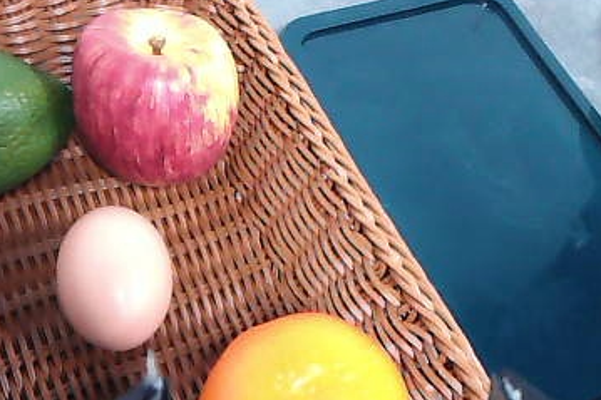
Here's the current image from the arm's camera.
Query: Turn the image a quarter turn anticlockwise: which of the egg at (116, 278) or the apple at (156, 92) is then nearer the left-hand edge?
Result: the apple
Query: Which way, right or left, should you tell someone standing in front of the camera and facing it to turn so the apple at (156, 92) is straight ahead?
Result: right
